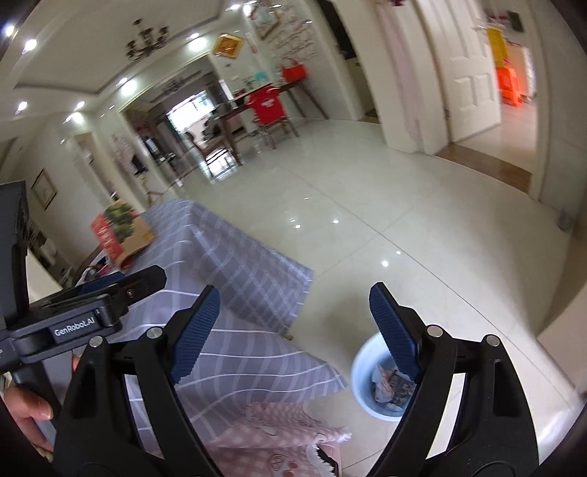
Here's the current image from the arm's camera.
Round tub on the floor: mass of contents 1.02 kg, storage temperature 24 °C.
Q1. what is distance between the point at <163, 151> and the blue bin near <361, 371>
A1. ~5.261 metres

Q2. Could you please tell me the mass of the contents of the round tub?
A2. The contents of the round tub have a mass of 1.02 kg.

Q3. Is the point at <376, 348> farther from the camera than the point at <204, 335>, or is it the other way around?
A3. the point at <376, 348>

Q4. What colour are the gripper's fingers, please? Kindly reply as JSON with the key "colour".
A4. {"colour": "black"}

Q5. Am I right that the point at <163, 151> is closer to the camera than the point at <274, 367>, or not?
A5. no

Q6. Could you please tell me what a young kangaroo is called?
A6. A young kangaroo is called a joey.

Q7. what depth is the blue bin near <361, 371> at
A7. ~0.443 metres

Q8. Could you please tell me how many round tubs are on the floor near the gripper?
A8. There is one round tub on the floor near the gripper.

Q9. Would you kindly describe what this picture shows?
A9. A gripper with two dark fingers is held in a bright room with a shiny tiled floor, a cloth-covered surface on the left, and a table with chairs in the background.

